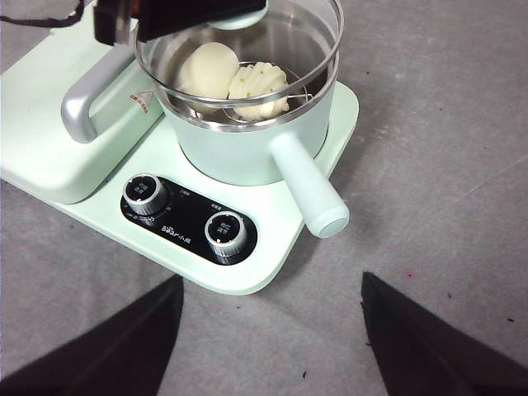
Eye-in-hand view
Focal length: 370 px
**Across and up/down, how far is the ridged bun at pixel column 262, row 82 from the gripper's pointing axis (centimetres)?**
Left: 0.7cm, up: 4.7cm.

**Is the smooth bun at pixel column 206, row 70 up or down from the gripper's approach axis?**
Up.

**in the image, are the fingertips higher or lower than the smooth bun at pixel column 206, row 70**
Lower.

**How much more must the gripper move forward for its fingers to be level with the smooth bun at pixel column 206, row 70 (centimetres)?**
Approx. 24.1cm.

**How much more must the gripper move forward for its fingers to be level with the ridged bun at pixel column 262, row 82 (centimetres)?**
Approx. 23.4cm.

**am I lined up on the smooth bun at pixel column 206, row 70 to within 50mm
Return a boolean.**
False

